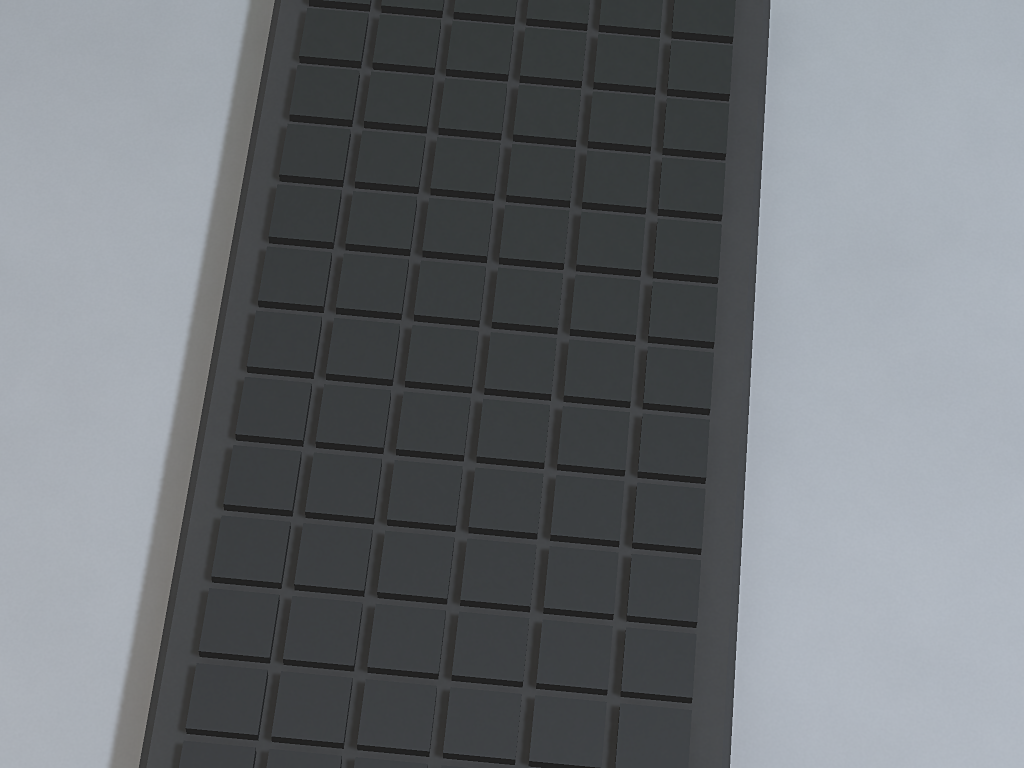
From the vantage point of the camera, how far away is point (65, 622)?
2.094 feet

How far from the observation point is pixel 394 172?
27.09 inches

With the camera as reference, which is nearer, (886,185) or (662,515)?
(662,515)

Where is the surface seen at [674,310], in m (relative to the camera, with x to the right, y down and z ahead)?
(0.039, -0.018, 0.669)

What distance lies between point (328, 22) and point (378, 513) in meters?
0.14

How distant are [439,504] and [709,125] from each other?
5.12 inches

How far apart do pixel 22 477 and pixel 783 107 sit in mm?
221

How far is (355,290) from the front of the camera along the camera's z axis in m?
0.67

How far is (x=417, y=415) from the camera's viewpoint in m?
0.65

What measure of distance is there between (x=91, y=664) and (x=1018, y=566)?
0.22 meters

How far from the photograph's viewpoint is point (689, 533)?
2.086 ft

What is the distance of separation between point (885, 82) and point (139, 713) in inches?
10.30

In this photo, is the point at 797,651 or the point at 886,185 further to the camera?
the point at 886,185

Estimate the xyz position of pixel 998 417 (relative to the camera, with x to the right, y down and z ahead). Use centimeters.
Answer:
(11.9, 0.8, 67.5)

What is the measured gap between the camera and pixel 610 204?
68.5cm

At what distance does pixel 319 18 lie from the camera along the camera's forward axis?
71.4 centimetres

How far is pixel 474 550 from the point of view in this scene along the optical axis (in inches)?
24.88

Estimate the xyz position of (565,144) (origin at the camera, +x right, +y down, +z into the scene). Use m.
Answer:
(0.014, -0.061, 0.697)

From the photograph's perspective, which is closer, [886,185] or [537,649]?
[537,649]

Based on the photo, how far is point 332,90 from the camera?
70.1 centimetres

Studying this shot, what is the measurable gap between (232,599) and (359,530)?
0.03 m
